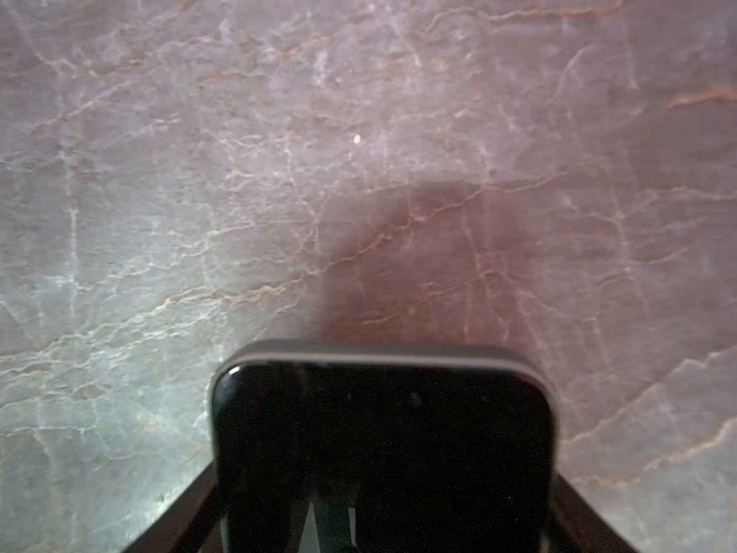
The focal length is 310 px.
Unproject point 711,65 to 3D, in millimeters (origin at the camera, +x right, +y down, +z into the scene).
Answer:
(108, -62, 94)

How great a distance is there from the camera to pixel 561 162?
0.10m

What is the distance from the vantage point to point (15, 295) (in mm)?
101

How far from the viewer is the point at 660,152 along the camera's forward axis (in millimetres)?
95

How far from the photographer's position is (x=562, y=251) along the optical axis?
96 mm

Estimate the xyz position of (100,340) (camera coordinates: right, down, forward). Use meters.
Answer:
(-0.085, 0.019, 0.100)

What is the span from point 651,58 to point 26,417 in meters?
0.22

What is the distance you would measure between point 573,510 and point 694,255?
85mm

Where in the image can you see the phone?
[380,431]

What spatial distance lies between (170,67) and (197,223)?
0.05 metres

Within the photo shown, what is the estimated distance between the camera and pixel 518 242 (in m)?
0.10

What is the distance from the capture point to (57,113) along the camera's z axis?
3.92 inches

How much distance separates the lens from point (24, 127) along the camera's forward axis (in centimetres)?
10.0

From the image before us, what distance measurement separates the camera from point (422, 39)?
0.316 feet
